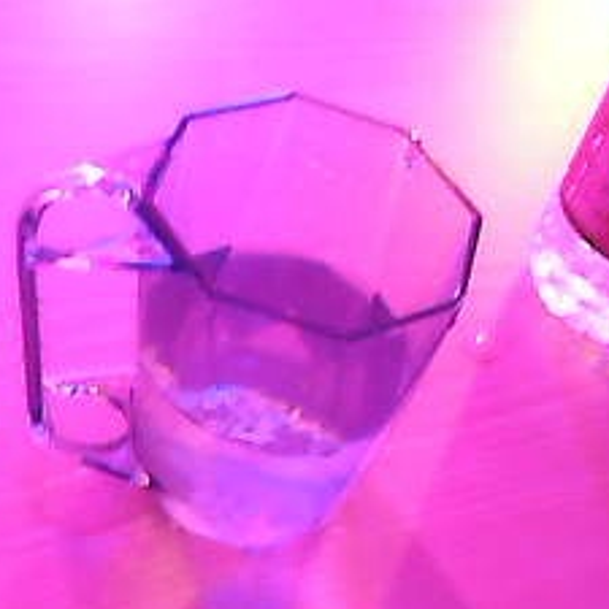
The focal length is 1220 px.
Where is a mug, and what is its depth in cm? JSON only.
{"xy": [288, 258], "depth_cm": 33.7}
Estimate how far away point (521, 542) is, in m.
0.372
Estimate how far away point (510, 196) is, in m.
0.474
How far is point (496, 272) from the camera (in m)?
0.445
